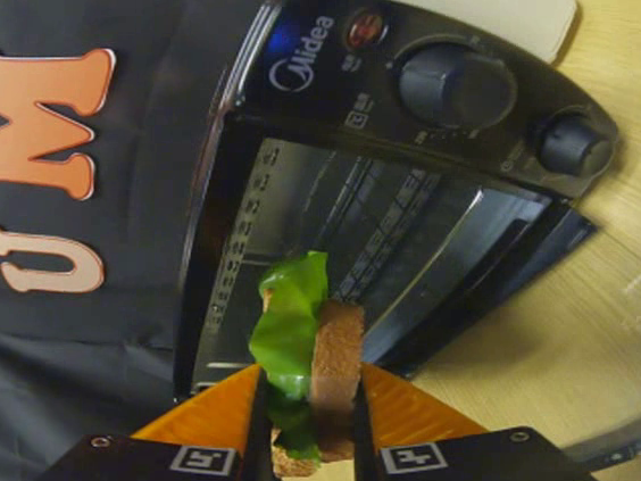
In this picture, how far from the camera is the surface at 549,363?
~17.4 cm
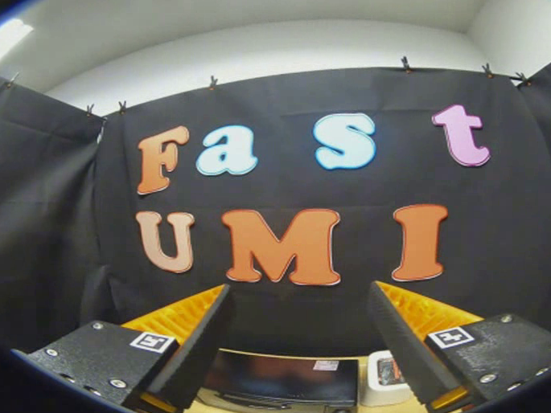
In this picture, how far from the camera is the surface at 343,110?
~68.2 cm
